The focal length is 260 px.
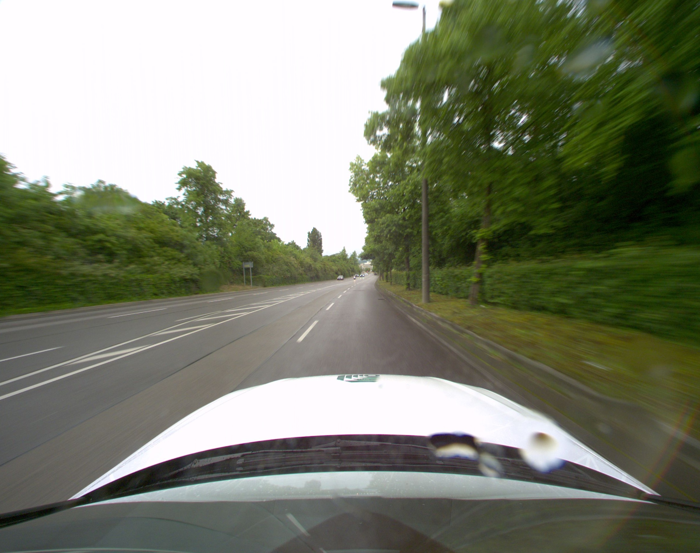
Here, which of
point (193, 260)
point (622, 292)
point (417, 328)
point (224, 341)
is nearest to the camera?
point (622, 292)

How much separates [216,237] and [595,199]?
30.4 meters

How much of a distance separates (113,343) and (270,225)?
64.1 metres

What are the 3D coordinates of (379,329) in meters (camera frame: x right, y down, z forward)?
(0.67, 1.51, 7.33)

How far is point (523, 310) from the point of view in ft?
20.5

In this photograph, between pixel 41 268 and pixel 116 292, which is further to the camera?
pixel 116 292

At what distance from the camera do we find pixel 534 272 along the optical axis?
18.6 ft

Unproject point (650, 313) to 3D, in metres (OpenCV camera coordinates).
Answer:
(3.92, 0.50, 3.48)

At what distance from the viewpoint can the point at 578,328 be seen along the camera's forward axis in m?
4.38

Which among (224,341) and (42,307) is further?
(42,307)

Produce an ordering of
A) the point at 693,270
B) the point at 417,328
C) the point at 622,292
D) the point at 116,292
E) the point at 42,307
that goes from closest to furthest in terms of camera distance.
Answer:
1. the point at 693,270
2. the point at 622,292
3. the point at 417,328
4. the point at 42,307
5. the point at 116,292

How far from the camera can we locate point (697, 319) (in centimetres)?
306

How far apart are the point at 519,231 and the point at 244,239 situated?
3236cm

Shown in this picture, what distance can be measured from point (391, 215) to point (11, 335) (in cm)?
1471

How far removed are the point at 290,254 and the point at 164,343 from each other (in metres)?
46.8

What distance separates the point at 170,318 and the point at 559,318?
11.8 meters

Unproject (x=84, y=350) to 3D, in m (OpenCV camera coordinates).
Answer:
(-5.57, 1.54, 5.40)

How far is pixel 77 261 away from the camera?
12.7 meters

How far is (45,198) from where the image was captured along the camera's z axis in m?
13.3

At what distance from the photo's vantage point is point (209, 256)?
2395 centimetres

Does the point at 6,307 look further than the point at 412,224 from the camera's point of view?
No

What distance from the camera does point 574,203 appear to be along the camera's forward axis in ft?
34.4

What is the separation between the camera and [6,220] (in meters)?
11.3
